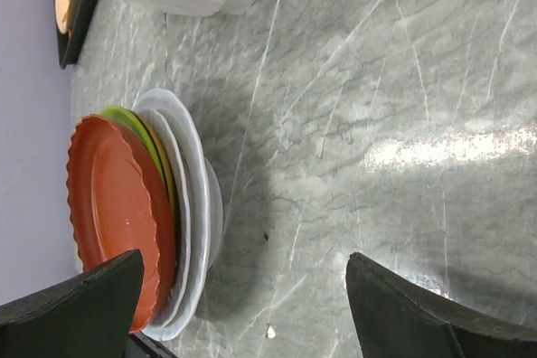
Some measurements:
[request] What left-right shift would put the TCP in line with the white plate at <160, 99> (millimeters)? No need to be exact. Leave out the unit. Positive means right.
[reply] -70
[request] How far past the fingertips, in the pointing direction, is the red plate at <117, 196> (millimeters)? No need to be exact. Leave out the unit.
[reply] 125
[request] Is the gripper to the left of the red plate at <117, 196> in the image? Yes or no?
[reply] no
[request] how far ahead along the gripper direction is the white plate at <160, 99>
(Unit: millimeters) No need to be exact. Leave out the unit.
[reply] 166
